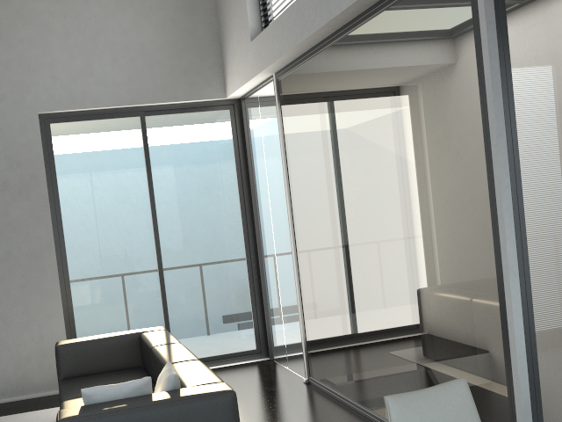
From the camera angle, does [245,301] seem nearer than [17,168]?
No

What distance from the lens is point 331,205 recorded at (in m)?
5.78

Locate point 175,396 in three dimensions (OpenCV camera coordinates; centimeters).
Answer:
(-54, 95, 395)

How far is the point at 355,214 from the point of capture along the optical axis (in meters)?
5.35

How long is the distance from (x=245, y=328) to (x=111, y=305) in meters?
1.40

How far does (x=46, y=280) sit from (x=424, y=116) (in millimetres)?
4497

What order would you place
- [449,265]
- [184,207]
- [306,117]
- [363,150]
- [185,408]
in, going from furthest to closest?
1. [184,207]
2. [306,117]
3. [363,150]
4. [449,265]
5. [185,408]

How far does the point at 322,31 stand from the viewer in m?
5.29

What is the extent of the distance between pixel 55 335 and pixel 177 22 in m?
3.30

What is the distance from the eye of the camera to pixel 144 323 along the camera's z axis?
7.74 m

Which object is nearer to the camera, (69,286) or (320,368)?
(320,368)

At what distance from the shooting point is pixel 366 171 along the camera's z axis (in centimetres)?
509

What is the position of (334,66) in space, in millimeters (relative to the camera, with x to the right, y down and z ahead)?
(364, -992, 5441)

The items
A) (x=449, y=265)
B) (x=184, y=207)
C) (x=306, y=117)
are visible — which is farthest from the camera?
(x=184, y=207)

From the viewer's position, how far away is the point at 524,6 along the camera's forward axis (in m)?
3.67

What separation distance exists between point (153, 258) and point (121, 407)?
3985mm

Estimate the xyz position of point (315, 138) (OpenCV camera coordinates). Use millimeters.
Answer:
(261, -547, 5953)

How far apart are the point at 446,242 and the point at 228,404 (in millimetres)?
1430

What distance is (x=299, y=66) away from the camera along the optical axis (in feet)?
20.2

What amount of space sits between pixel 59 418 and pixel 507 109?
2.60 metres

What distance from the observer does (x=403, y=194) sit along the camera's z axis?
4.60 m

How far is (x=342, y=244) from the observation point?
5637 mm

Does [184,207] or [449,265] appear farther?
[184,207]
